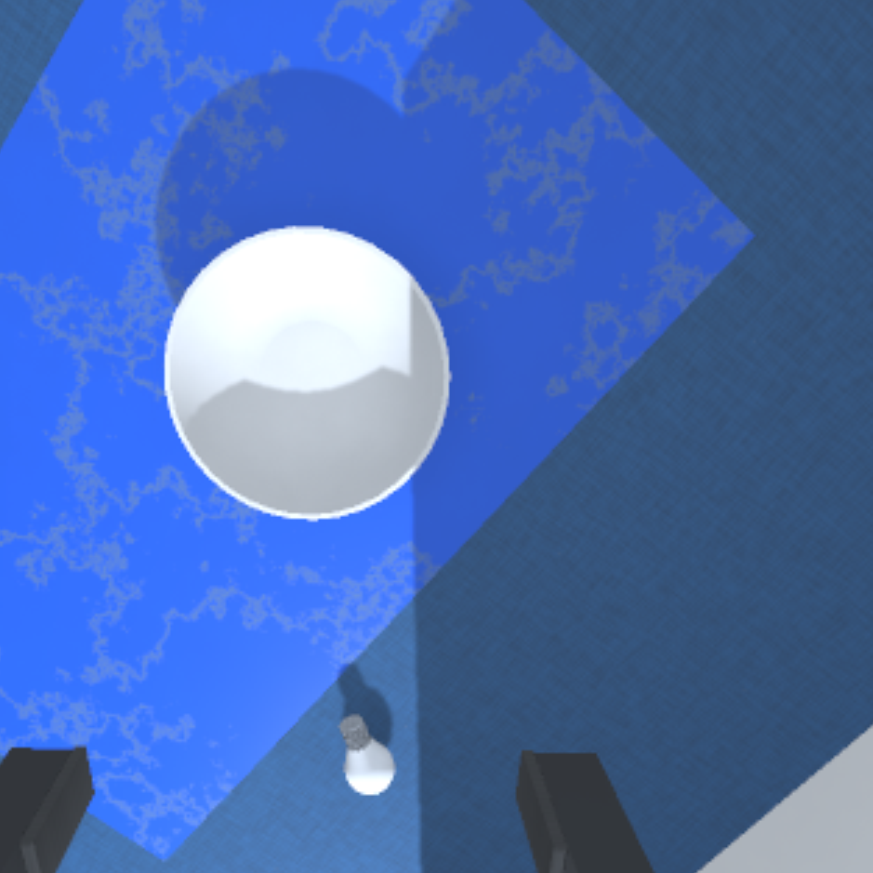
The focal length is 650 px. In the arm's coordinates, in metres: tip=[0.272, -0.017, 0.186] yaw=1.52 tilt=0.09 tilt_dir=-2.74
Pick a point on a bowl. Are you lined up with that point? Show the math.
Bowl: pixel (308, 372)
Going straight down, the gripper lands at: (354, 478)
Offset right in the image ≈ -0.028 m
Offset up in the image ≈ 0.058 m
Image right, in the arm's axes = (cos(yaw), sin(yaw)) = (cos(1.52), sin(1.52)) = (0.051, 0.999)
Image up, in the arm's axes = (-sin(yaw), cos(yaw)) = (-0.999, 0.051)
Move = offset right * image right + offset up * image up = -0.028 * (0.051, 0.999) + 0.058 * (-0.999, 0.051) = (-0.059, -0.025) m
New position = tip + move = (0.272, -0.017) + (-0.059, -0.025) = (0.213, -0.042) m
Distance to move = sqrt((-0.059)^2 + (-0.025)^2) = 0.064 m
Lined up (within 0.02 m)? 0.064 >= 0.02, so no
